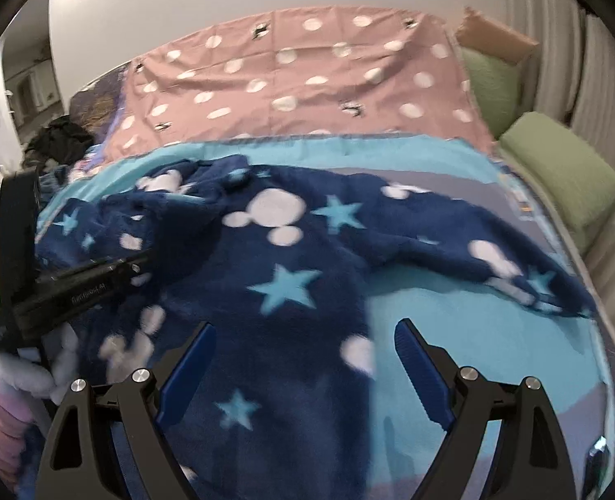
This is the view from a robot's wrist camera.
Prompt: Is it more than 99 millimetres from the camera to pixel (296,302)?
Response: yes

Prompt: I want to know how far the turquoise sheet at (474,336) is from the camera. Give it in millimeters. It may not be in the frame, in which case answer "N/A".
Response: 172 millimetres

